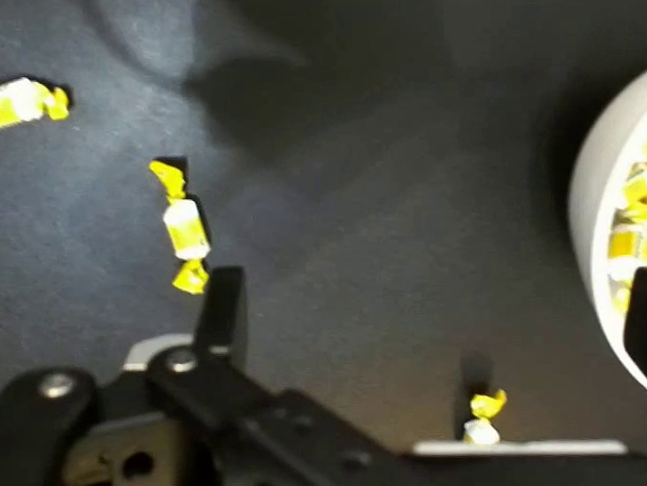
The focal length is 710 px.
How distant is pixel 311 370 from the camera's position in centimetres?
34.7

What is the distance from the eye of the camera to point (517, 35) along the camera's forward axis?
303 millimetres

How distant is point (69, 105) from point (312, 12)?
10.7 centimetres

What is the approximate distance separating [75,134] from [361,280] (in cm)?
14.3

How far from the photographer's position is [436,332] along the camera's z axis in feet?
1.144

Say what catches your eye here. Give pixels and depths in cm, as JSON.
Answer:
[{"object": "yellow-wrapped candy", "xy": [483, 430], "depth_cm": 35.9}, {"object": "small yellow-and-white wrapped candies", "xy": [186, 229], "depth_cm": 29.9}, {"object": "white bowl", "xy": [598, 179], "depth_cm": 26.1}]

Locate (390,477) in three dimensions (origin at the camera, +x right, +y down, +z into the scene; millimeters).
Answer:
(8, 27, 82)

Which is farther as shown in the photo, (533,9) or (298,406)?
(533,9)

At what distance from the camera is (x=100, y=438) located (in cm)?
10.9

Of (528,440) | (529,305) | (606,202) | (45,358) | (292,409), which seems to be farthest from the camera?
(528,440)

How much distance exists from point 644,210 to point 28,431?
0.291 metres

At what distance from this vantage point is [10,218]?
30.1 centimetres

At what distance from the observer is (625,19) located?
0.307m

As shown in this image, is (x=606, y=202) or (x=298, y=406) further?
(x=606, y=202)

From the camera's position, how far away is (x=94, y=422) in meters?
0.107

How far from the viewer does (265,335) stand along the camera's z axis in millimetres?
337

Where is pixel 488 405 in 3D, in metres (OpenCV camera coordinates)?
(0.082, 0.081, 0.354)

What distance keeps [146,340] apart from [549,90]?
0.707ft
